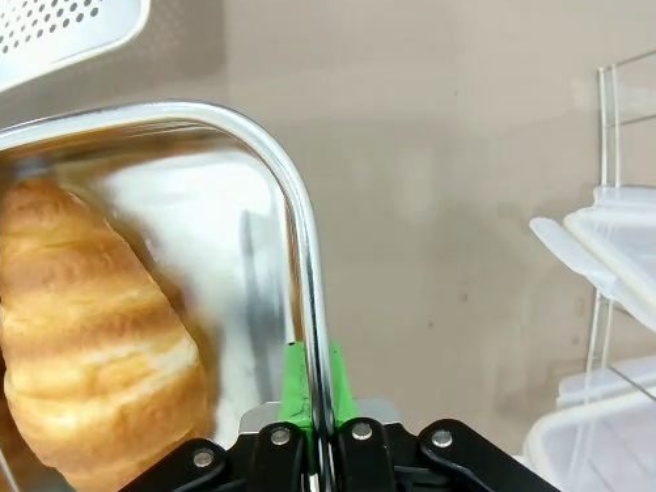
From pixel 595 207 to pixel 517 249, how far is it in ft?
0.180

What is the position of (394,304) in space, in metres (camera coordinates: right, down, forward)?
(0.041, 0.035, 0.286)

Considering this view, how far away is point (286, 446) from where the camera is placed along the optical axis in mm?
99

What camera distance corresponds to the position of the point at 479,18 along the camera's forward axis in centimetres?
26.0

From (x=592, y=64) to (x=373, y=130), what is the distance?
5.86 inches

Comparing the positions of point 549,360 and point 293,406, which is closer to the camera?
point 293,406

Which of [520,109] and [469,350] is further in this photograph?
[469,350]

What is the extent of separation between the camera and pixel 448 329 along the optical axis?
28.5cm

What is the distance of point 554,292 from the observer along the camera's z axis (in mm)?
275

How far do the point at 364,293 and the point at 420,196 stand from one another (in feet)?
0.221

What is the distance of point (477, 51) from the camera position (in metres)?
0.263

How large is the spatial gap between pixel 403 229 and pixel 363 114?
0.072 metres

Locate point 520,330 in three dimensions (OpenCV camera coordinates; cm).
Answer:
(12.1, 5.2, 28.0)

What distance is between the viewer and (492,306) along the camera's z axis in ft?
0.920

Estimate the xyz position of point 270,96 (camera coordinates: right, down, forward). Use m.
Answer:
(-0.035, -0.091, 0.279)

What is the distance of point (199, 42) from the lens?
0.915ft

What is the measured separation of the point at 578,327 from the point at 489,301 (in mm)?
65

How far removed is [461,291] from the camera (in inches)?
11.07

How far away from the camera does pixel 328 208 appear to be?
284 millimetres

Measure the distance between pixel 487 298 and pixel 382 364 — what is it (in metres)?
0.077
